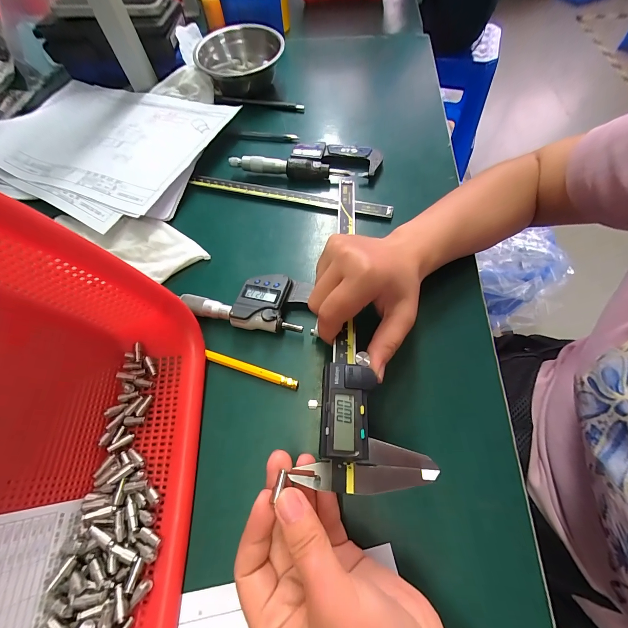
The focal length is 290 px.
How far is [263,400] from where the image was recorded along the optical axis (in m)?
0.249

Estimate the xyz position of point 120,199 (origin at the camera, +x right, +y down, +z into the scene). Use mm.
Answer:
(-219, -130, 331)

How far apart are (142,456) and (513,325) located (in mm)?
664

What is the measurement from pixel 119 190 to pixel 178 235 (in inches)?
3.57

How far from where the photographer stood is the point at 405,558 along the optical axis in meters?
0.193

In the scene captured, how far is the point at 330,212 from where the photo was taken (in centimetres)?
33.8

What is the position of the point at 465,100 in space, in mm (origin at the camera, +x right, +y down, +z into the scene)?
(550, -773, 1060)

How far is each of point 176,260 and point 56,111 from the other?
1.109 ft

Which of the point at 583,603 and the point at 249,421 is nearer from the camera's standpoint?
the point at 249,421

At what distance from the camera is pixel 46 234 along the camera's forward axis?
16.3 cm

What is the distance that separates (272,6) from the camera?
43.9cm

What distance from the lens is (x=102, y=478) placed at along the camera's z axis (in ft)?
0.703

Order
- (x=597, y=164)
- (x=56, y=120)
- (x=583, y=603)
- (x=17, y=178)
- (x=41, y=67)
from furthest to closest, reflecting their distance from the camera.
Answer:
(x=41, y=67), (x=56, y=120), (x=17, y=178), (x=583, y=603), (x=597, y=164)

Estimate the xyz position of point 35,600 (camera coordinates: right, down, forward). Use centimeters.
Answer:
(-16.6, 17.0, 17.4)

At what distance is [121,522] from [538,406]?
1.246ft

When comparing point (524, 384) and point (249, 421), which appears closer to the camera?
point (249, 421)

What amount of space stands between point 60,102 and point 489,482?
0.687 m

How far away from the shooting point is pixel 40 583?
0.178 meters

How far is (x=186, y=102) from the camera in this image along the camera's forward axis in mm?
404

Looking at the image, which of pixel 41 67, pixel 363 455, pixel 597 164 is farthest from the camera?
pixel 41 67

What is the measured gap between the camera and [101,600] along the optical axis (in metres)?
0.179

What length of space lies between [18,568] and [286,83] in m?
0.607
